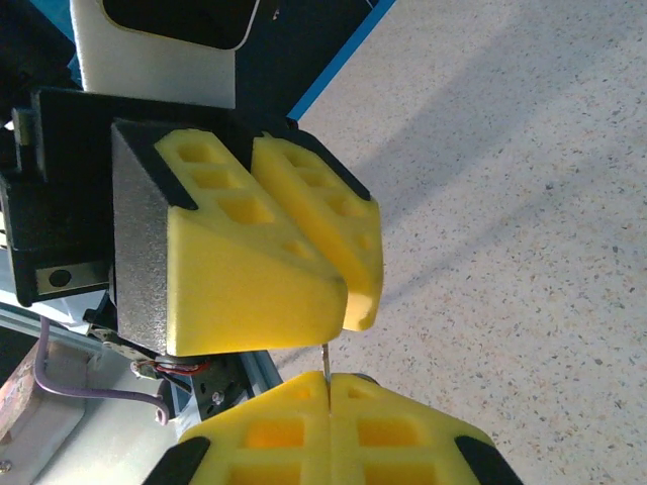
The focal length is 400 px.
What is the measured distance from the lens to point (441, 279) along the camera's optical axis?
1.079 ft

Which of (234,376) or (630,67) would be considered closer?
(630,67)

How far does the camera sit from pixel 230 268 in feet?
0.258

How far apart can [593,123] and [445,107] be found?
0.526 feet

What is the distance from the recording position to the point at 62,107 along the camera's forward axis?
0.100m

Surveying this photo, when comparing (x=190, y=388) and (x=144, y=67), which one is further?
(x=190, y=388)

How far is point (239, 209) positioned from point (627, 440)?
238 mm

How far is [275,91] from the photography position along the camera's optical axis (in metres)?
0.723

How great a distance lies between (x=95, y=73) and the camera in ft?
0.361

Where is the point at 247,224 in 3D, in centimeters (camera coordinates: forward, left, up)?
(8.3, 1.6, 0.5)

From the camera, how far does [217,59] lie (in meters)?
0.127

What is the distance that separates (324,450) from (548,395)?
0.230 meters

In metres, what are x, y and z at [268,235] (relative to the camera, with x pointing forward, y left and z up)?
(0.083, 0.012, 0.002)

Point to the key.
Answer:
(326, 358)

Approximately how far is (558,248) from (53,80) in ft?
1.006

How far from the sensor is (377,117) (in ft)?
1.695

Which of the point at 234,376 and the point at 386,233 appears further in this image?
the point at 234,376

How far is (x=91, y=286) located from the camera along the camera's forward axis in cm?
13.0
